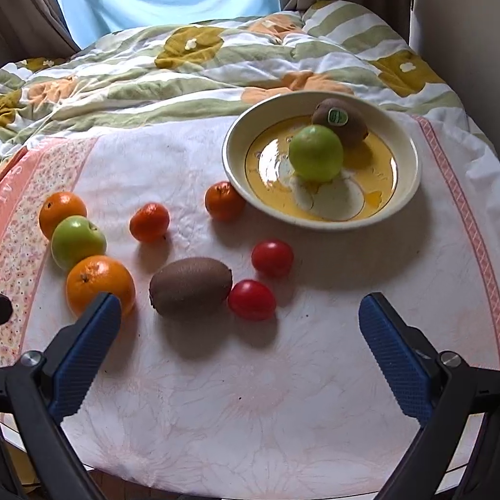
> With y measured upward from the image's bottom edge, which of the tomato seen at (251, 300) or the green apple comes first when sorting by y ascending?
The tomato.
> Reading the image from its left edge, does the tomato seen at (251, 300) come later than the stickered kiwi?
No.
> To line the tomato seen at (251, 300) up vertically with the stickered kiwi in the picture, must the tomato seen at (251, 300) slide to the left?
No.
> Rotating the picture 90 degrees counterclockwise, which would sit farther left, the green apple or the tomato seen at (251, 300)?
The green apple.
